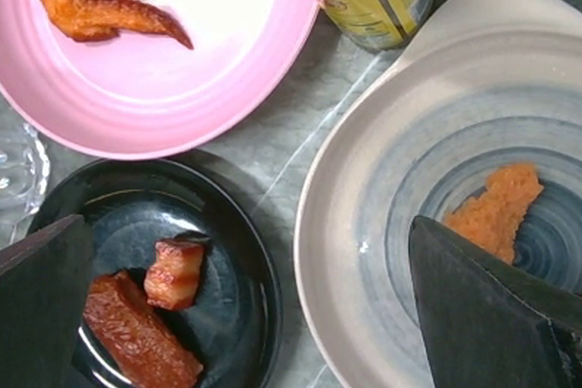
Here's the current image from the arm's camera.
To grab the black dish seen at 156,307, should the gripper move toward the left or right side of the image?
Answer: Left
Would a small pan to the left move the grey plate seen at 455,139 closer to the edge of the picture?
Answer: Yes
